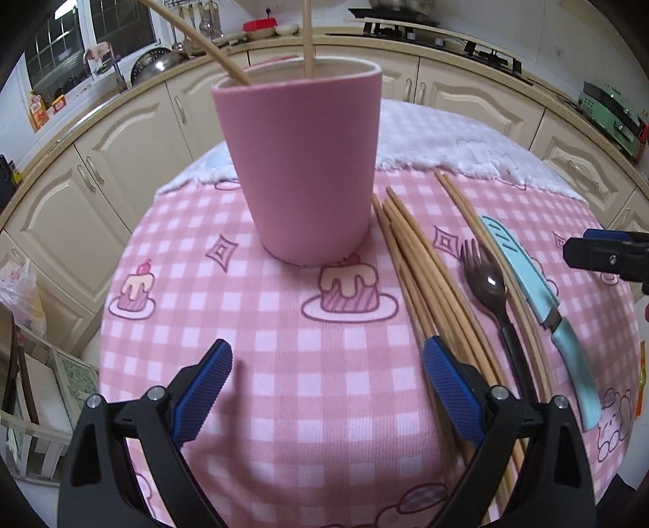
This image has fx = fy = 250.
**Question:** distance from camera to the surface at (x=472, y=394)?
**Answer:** Approx. 6.8 cm.

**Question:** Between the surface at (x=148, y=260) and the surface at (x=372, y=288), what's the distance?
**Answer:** Approx. 17.5 cm.

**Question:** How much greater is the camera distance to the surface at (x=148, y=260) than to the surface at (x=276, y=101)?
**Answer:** Approx. 9.3 cm.

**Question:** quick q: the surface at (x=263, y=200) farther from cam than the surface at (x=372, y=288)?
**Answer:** No.

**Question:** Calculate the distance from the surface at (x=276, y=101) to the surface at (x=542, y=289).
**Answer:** Approx. 20.5 cm.

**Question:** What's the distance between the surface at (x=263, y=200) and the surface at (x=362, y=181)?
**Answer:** Approx. 5.2 cm.

